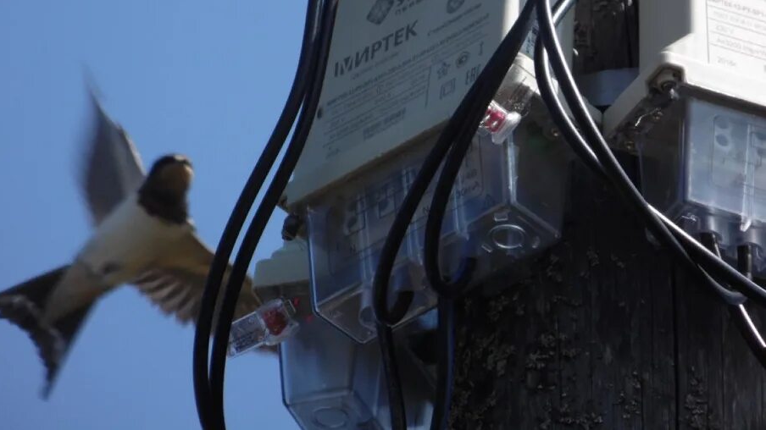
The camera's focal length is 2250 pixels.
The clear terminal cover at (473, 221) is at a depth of 83.8 cm.
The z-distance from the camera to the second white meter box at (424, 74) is 85.6 cm.
